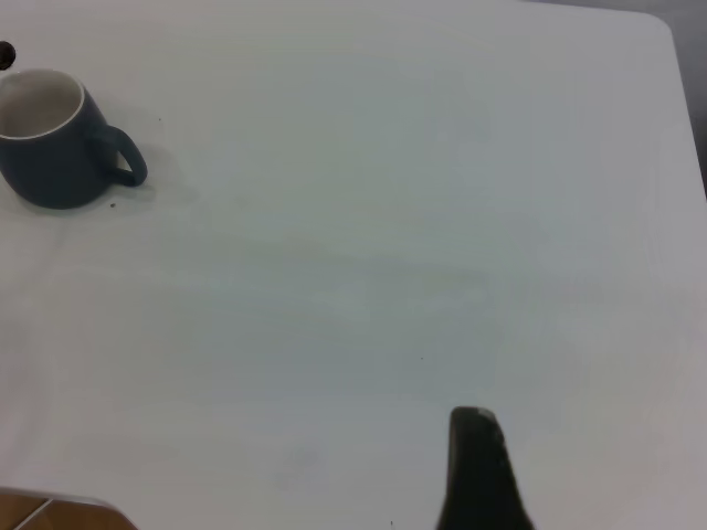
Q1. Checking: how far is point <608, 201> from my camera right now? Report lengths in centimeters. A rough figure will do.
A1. 57 centimeters

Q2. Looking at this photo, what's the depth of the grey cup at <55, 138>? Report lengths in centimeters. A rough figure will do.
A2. 50 centimeters

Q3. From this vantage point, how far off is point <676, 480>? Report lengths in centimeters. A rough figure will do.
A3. 45 centimeters

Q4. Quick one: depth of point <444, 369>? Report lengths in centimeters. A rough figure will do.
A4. 49 centimeters

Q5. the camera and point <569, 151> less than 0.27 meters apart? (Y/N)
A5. N

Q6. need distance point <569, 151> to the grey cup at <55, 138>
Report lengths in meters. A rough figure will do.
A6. 0.42 meters

